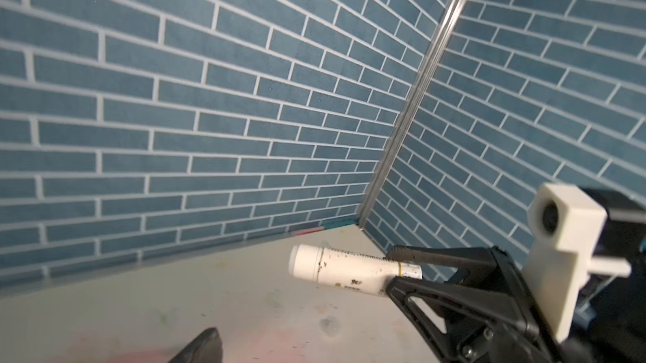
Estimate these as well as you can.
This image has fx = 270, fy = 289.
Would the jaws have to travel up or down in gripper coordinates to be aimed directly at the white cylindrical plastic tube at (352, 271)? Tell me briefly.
It's down.
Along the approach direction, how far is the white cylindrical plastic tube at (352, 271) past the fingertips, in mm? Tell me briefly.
Estimated 80 millimeters.
